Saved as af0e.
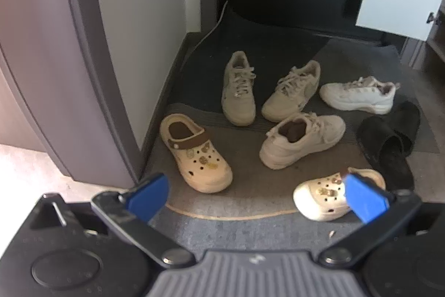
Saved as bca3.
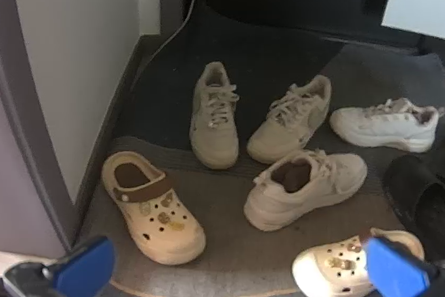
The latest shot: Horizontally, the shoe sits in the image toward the right.
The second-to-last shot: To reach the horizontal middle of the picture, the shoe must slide left.
